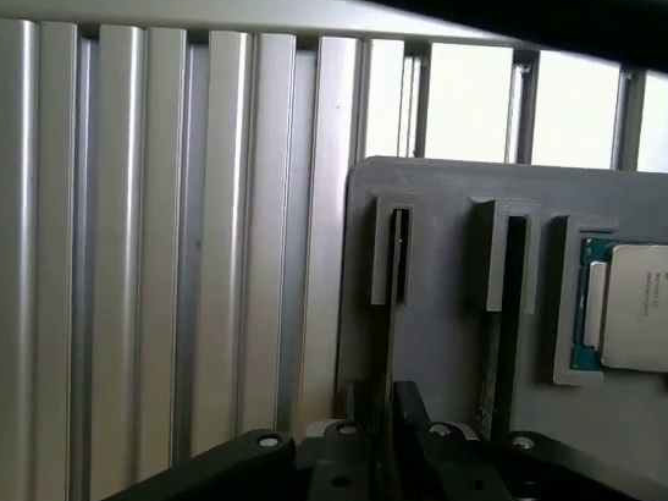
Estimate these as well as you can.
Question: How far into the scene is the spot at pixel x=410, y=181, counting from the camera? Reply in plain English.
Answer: I'd estimate 17.4cm.

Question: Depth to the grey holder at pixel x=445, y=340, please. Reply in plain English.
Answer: About 17.4cm from the camera.

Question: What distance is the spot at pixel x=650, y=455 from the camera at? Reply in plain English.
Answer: The camera is 17.1cm from the spot at pixel x=650, y=455.

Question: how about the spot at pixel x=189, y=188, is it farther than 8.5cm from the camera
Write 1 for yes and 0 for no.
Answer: 1

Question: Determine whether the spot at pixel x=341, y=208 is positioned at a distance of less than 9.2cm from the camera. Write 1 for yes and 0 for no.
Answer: 0

